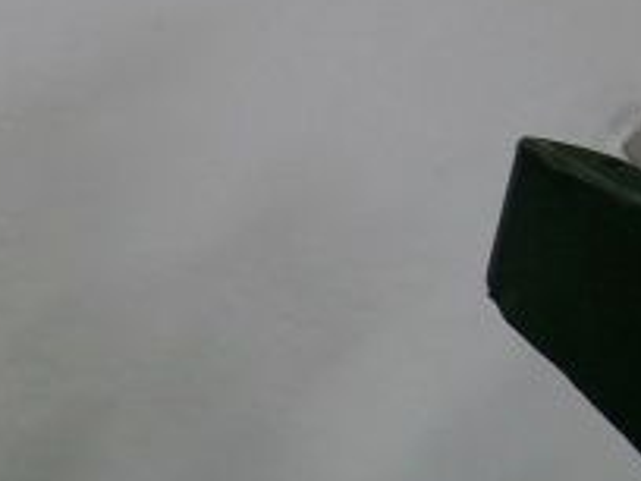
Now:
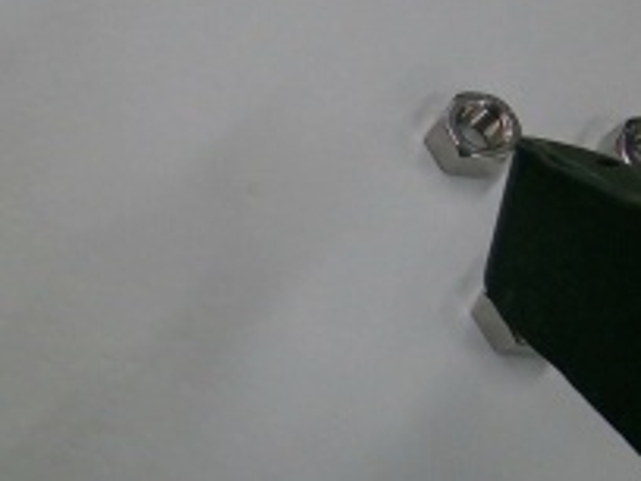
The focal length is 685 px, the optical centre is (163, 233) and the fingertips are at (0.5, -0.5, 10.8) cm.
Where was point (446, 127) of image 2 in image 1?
out of view
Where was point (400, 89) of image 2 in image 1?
[595, 96]
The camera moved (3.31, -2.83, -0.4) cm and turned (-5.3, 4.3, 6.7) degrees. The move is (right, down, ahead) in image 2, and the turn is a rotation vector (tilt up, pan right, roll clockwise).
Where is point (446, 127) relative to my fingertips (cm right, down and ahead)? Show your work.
In image 1: out of view, so can't triangulate
Estimated depth ≈ 18.6 cm
Right of the camera = (x - centre x) * depth / focal length = (446 - 163) * 18.6 / 685 = 7.7 cm
Down from the camera = (y - centre y) * depth / focal length = (127 - 233) * 18.6 / 685 = -2.9 cm
Offset = (right, down, depth) - fingertips = (7.7, -2.9, 18.6) - (0.5, -0.5, 10.8) = (7.2, -2.4, 7.8) cm
Between the fingers? no
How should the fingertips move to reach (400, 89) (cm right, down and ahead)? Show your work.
In image 1: (595, 96)
Lens distortion: small
Corrected for the turn = (595, 96) rotated by (5.3, -4.3, -6.7) degrees = (514, -10)
Disparity in x = 514 - 400 = 114 px
Pixels from centre = 514 - 163 = 351 px
Depth = (focal length * move right - pixels from centre * move ahead) / disparity = (685 * 3.31 - 351 * (-0.4)) / 114 = (2267.35 - (-140.4)) / 114 = 2407.75 / 114 = 21.1 cm
Right of the camera = (x - centre x) * depth / focal length = (400 - 163) * 21.1 / 685 = 7.3 cm
Down from the camera = (y - centre y) * depth / focal length = (89 - 233) * 21.1 / 685 = -4.4 cm
Offset = (right, down, depth) - fingertips = (7.3, -4.4, 21.1) - (0.5, -0.5, 10.8) = (6.8, -3.9, 10.3) cm
Between the fingers? no
